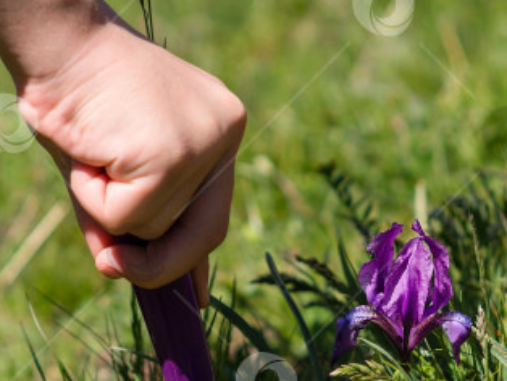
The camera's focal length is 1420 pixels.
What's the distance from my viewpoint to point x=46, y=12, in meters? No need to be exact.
0.45
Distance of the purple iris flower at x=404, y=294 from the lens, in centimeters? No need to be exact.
50
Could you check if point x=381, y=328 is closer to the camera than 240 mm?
no
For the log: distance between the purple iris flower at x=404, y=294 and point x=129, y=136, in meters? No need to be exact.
0.12
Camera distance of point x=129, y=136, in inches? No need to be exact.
17
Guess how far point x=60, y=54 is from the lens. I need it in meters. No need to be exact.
0.45
